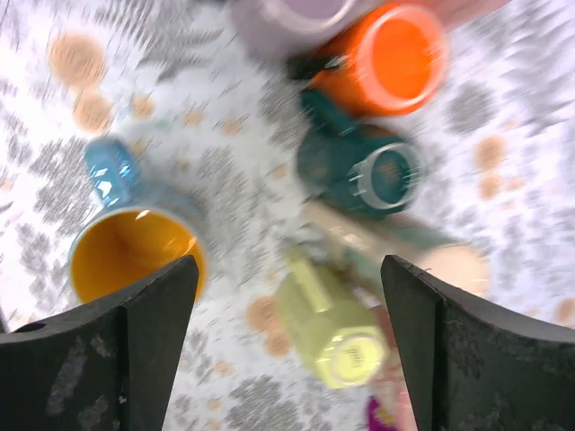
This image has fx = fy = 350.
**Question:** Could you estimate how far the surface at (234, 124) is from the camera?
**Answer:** About 32.4 centimeters.

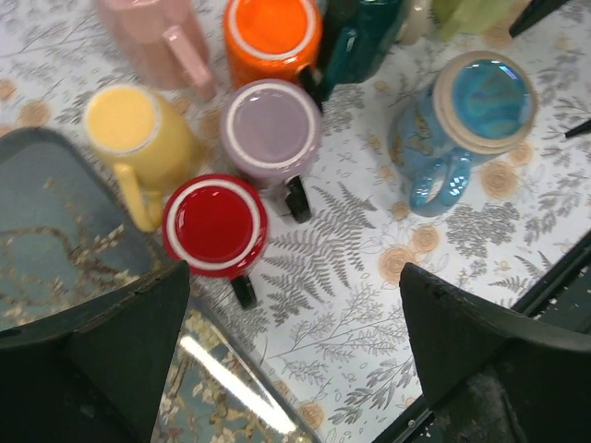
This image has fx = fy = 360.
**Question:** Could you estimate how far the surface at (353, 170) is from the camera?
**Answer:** About 37.6 centimeters.

